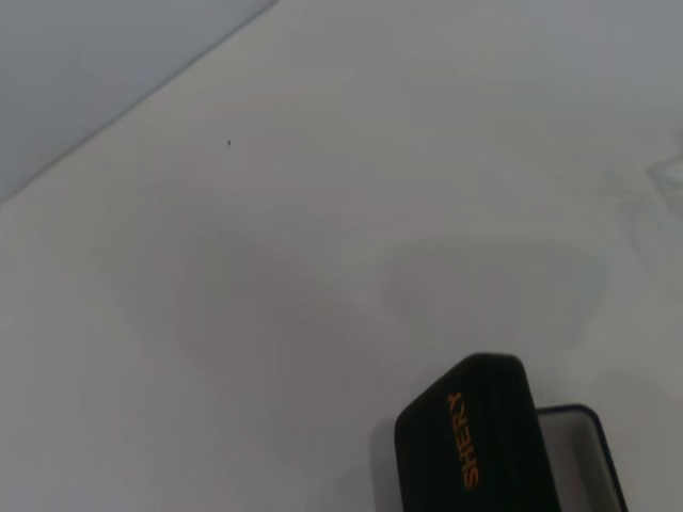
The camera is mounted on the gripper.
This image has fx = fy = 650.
Along the camera's viewing axis, the spot at pixel x=112, y=101 is 0.377 meters out.
The depth of the spot at pixel x=422, y=283 is 0.309 meters.
Relative to the camera, the spot at pixel x=413, y=84 sits at a depth of 0.384 meters.
As the crow flies, the spot at pixel x=422, y=283 to the spot at pixel x=112, y=101 is 0.209 meters.
In the real scene, the spot at pixel x=598, y=177 and the spot at pixel x=658, y=275 are separated by 0.062 meters, point to point.
